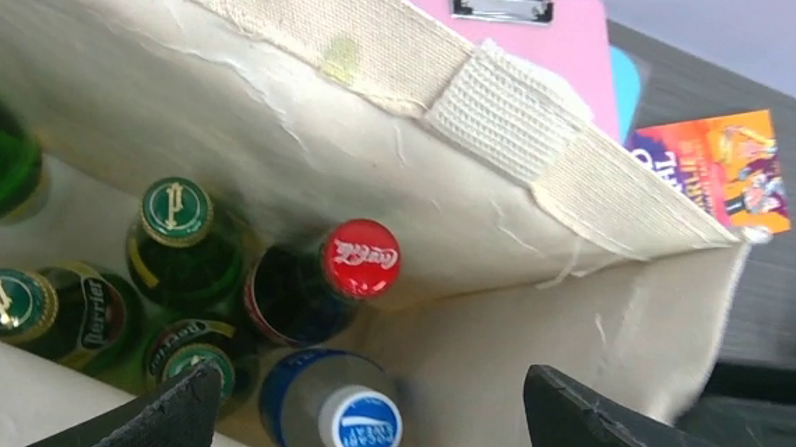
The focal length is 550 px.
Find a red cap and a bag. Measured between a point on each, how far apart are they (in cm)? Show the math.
Red cap: pixel (362, 252), depth ≈ 18.2 cm
Bag: pixel (309, 95), depth ≈ 15.3 cm
Offset across the image ≈ 4.3 cm
Depth offset = 18.2 - 15.3 = 2.9 cm
Total distance = sqrt(offset across the image^2 + depth offset^2) = sqrt(4.3^2 + 2.9^2) = 5.2 cm
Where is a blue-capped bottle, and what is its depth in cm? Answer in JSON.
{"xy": [330, 415], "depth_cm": 21.7}
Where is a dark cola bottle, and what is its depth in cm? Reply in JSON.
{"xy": [302, 291], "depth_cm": 24.0}
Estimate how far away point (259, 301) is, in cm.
26.9
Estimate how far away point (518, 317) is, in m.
0.22
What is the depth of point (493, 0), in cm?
48.4
